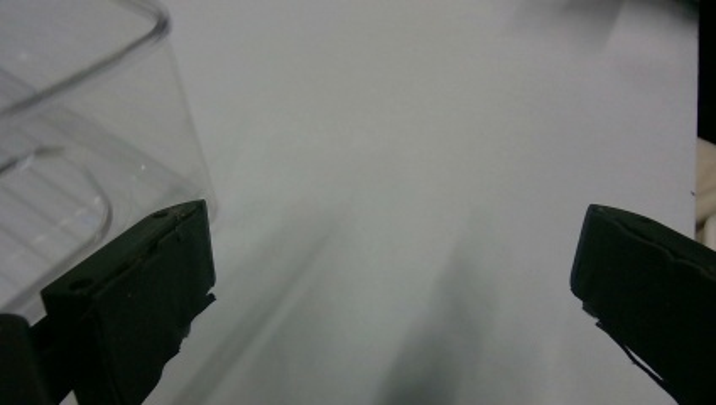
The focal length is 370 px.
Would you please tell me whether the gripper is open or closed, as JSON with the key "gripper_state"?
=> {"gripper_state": "open"}
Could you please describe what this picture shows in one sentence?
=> A robot gripper's two dark fingers are held apart over a plain white surface, with a clear plastic container at the upper left.
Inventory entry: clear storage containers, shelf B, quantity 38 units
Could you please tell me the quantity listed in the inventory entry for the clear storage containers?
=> The listed quantity is 38 units.
So how far away from us is the point at (365, 252) in this picture? (Unit: millimetres) Use a full sentence.
=> The point at (365, 252) has a depth from the camera of 142mm.
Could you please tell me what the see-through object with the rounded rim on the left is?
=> A clear plastic container
